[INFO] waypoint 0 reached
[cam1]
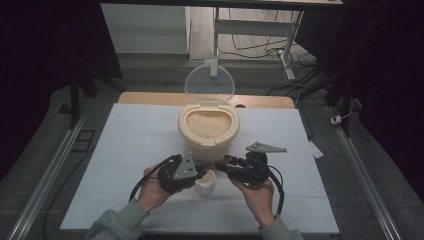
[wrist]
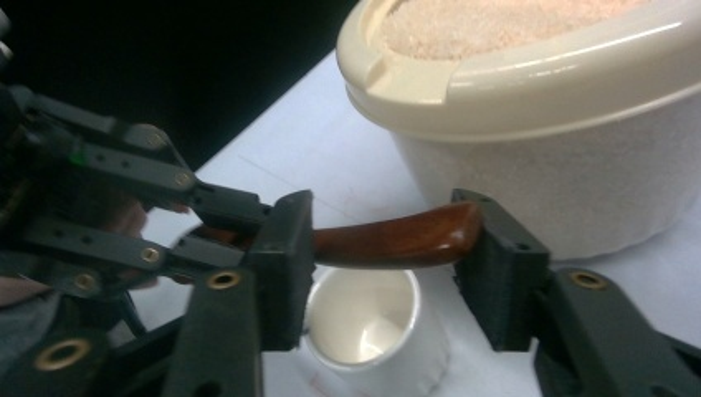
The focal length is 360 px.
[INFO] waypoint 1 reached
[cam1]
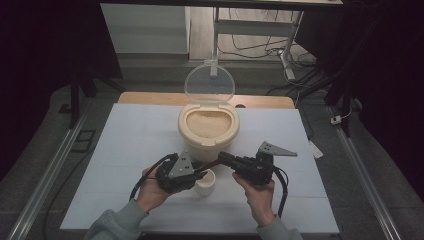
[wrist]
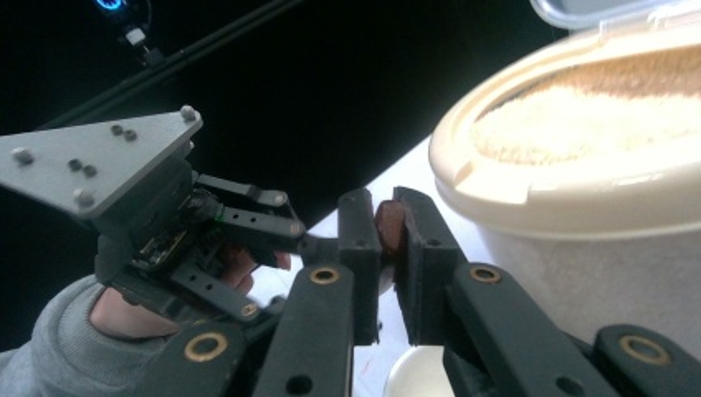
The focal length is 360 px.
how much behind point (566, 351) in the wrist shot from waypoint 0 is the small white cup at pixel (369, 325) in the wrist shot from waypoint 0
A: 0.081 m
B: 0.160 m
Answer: B
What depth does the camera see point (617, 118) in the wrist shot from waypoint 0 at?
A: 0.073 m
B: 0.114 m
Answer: B
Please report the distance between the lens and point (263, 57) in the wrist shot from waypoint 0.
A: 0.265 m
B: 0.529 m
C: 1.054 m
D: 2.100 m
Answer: C
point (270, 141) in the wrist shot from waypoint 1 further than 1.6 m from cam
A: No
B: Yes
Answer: A
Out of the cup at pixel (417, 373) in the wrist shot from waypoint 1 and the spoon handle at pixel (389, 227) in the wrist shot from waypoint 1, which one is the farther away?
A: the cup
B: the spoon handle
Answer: A
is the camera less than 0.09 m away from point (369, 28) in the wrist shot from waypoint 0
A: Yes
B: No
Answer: B
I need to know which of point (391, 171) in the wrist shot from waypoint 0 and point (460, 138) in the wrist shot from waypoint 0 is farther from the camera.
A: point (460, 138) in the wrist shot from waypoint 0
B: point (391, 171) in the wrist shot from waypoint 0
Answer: B
